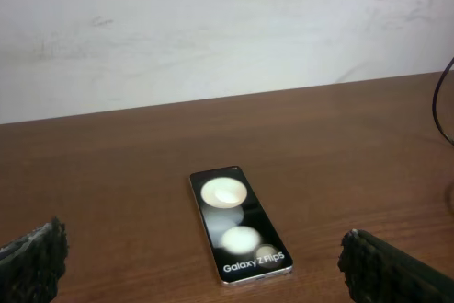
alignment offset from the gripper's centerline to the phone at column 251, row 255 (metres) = right by 0.040 and down by 0.155
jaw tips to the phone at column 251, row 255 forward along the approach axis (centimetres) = 13.7
